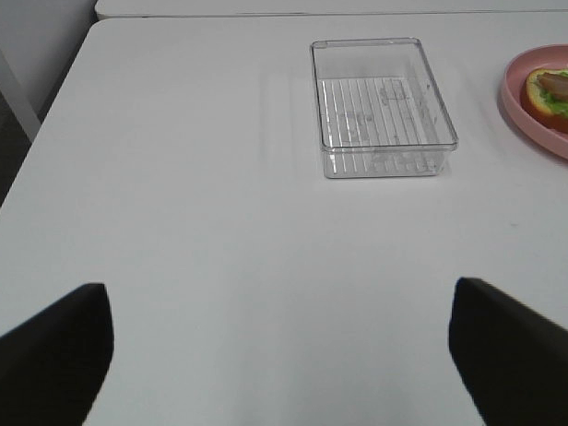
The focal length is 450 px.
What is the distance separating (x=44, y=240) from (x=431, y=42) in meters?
0.544

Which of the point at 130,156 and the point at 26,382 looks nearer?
the point at 26,382

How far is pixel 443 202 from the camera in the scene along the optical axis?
1.497 feet

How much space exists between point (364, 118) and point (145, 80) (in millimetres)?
284

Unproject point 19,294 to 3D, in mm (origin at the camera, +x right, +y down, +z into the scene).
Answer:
(-226, 69, 394)

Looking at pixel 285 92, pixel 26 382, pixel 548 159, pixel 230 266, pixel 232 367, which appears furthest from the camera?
pixel 285 92

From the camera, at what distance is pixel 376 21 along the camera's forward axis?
0.667 meters

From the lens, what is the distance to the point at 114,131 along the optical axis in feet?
1.711

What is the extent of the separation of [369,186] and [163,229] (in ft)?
0.690

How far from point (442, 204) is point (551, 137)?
0.468 ft

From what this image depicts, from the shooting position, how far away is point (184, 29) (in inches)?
25.82

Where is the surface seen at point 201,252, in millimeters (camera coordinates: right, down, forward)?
(-76, 36, 420)

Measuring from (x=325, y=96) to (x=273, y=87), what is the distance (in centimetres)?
6.7

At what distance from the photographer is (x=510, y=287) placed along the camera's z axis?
0.398 m

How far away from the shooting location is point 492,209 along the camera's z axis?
0.450 metres

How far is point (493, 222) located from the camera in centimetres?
44.1

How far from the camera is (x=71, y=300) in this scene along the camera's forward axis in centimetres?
10.5

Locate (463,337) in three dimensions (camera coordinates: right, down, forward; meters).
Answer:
(0.045, 0.031, 0.116)

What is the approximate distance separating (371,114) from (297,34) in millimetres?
195

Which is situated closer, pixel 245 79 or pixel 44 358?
pixel 44 358

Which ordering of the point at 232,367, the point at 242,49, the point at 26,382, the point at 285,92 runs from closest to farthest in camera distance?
the point at 26,382 → the point at 232,367 → the point at 285,92 → the point at 242,49

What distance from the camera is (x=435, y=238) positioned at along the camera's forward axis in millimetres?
430

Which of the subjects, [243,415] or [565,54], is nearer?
[243,415]
